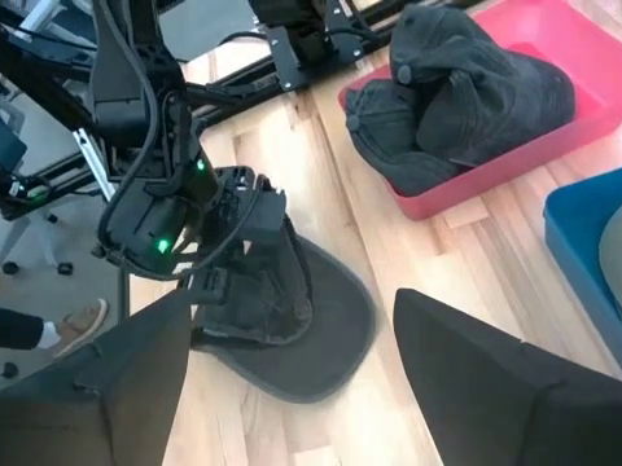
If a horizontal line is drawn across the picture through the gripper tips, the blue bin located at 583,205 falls above it.
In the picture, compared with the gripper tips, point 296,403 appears lower.
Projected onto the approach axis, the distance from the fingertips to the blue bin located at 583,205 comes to 274mm.
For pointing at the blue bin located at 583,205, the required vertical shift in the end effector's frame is down.
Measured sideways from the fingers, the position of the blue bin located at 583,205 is 292mm to the right.
